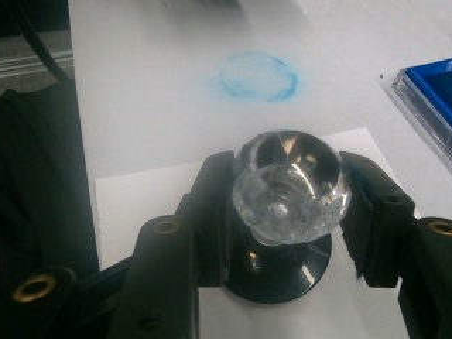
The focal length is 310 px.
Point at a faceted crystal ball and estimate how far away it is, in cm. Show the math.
Pixel: (291, 192)
Edge pixels: (233, 188), (348, 188)
Apparent size = 348 - 233 = 115 px
Physical size ~ 3.2 cm
Depth = focal length * physical size / apparent size = 310 * 3.2 / 115 = 8.6 cm
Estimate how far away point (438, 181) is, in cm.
16.6
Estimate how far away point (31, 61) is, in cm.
108.4
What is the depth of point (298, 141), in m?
0.089
